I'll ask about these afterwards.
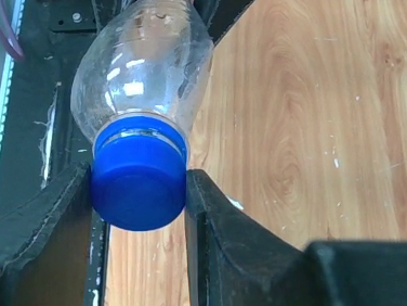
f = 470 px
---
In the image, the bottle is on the left.
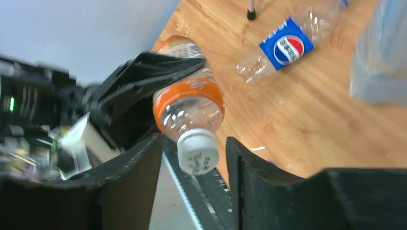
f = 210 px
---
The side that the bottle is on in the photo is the right.
